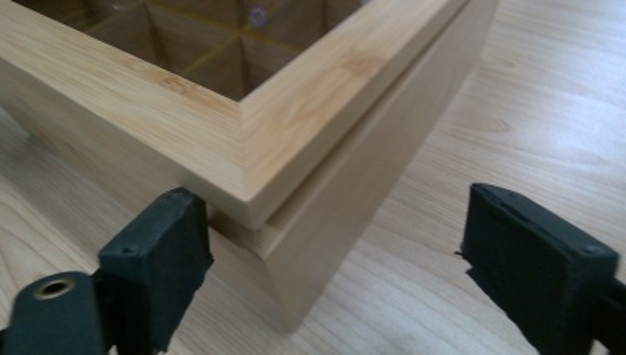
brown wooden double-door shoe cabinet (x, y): not found
depth reading for the surface at (68,284) (centimetres): 6.0
the surface at (313,302) depth (centimetres): 15.5
lens-to-box seen at (166,101) distance (centimetres): 9.1
